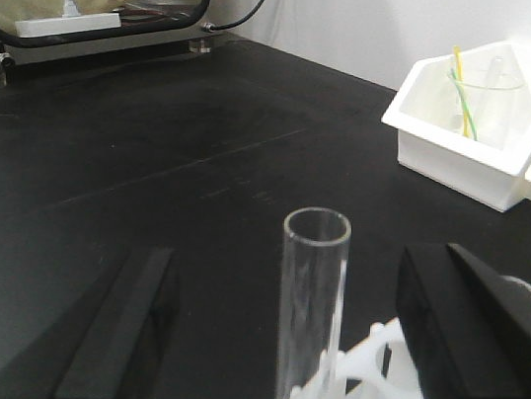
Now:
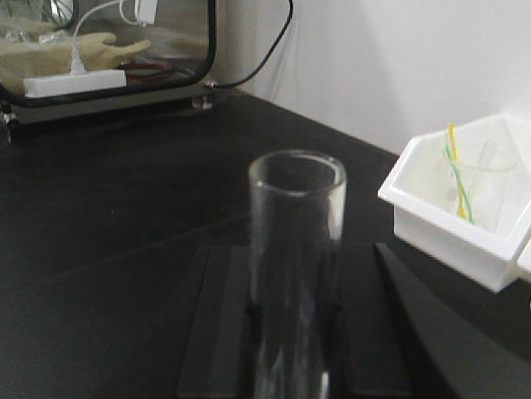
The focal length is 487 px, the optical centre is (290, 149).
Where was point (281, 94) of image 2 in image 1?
[280, 37]
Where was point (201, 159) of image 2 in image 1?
[201, 99]
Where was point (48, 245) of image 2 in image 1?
[48, 176]
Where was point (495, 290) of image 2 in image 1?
[502, 209]
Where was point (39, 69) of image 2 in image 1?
[31, 12]
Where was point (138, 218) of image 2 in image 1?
[138, 152]
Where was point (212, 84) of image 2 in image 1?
[209, 26]
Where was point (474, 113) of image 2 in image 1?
[480, 41]
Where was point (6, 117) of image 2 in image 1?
[0, 55]
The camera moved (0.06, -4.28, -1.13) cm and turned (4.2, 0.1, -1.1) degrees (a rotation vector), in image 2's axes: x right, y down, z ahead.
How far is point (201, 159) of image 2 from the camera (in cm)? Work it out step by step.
Same point in image 1: (201, 99)
Lens distortion: small
With the camera's turn undone = (201, 99) rotated by (-4.2, -0.1, 1.1) degrees = (201, 133)
Shift in y = 133 - 159 = -26 px
Pixels from centre = 133 - 149 = -16 px
Depth = (focal length · move down - pixels from centre · move ahead) / shift = (487 · (-4.28) - (-16) · (-1.13)) / (-26) = (-2084.36 - 18.08) / (-26) = -2102.44 / (-26) = 80.9 cm
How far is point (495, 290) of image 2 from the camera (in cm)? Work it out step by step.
Same point in image 1: (502, 209)
Lens distortion: small
With the camera's turn undone = (502, 209) rotated by (-4.2, -0.1, 1.1) degrees = (502, 250)
Shift in y = 250 - 290 = -40 px
Pixels from centre = 250 - 149 = 101 px
Depth = (focal length · move down - pixels from centre · move ahead) / shift = (487 · (-4.28) - 101 · (-1.13)) / (-40) = (-2084.36 - (-114.13)) / (-40) = -1970.23 / (-40) = 49.3 cm
